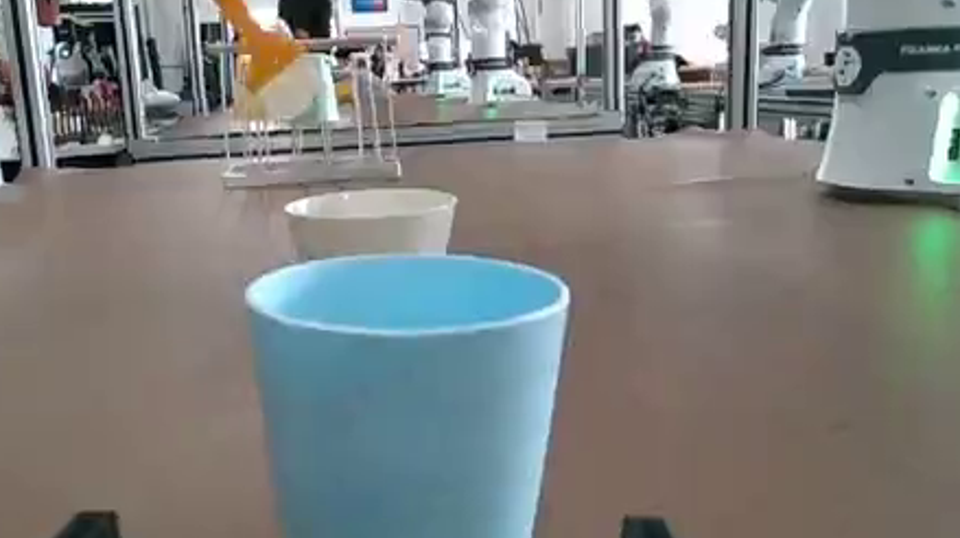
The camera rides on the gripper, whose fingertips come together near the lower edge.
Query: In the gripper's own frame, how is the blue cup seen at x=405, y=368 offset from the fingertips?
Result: 0.005 m right / 0.024 m up / 0.019 m forward
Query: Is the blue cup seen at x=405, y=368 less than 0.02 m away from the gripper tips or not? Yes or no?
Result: no
